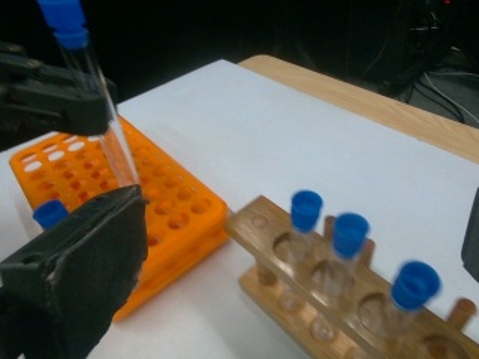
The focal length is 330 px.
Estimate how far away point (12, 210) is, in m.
0.361
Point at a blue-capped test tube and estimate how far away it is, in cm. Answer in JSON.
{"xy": [69, 30], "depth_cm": 14.7}
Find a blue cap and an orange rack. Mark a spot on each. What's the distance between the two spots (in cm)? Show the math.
Blue cap: at (416, 281), depth ~ 13.0 cm
Orange rack: at (62, 171), depth ~ 32.3 cm
Gap across the image ~ 27.1 cm
Depth gap = 32.3 - 13.0 = 19.3 cm
Distance = sqrt(gap across the image**2 + depth gap**2) = sqrt(27.1**2 + 19.3**2) = 33.3 cm
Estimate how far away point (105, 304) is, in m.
0.069
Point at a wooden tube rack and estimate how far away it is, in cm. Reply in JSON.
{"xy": [258, 226], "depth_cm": 20.5}
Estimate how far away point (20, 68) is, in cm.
18.1
